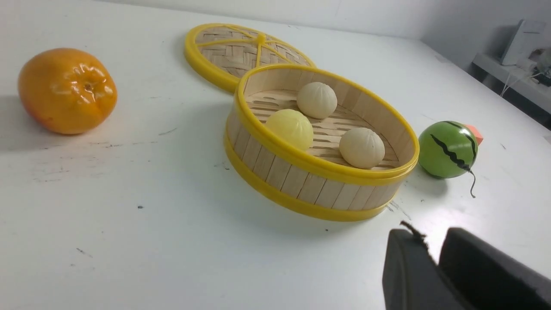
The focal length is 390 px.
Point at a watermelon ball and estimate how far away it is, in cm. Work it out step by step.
Location: (448, 144)
Opposite edges: (447, 178), (448, 121)
Size in pixels = √((448 - 447)² + (178 - 121)²) = 57 px
Real size ≈ 7.4 cm
Distance from the camera = focal length · real size / size in pixels = 390 · 7.4 / 57 = 50.6 cm
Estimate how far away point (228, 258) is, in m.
0.32
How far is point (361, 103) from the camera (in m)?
0.53
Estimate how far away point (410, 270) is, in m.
0.09
